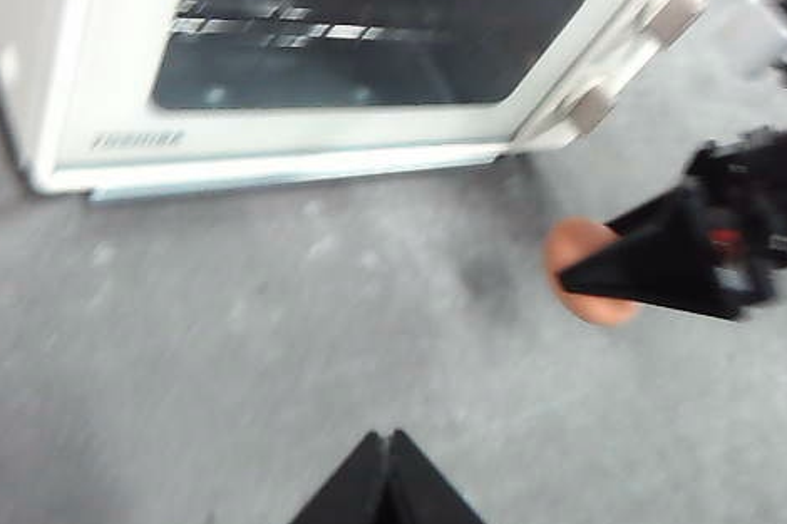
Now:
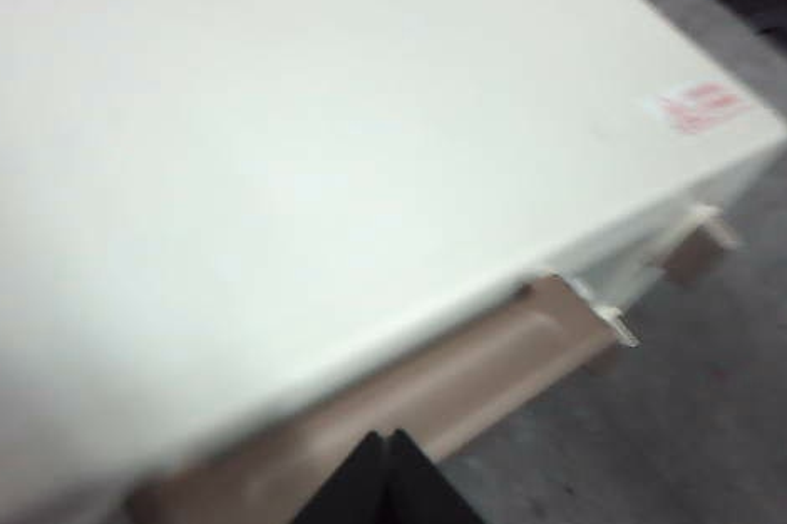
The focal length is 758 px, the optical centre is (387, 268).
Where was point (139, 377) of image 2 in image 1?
out of view
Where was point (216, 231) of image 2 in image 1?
out of view
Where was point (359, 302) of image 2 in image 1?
out of view
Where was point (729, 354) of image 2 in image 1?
hidden
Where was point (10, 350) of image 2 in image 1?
out of view
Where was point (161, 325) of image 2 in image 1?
out of view
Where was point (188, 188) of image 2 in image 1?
out of view
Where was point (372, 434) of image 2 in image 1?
on the gripper
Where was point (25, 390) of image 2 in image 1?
out of view
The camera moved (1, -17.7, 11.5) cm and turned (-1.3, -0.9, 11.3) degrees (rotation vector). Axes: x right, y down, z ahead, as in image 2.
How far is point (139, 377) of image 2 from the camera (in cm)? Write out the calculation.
Match in image 1: out of view, so can't triangulate
Estimated depth ≈ 14.9 cm
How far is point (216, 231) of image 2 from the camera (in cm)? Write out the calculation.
Match in image 1: out of view, so can't triangulate
Estimated depth ≈ 17.7 cm
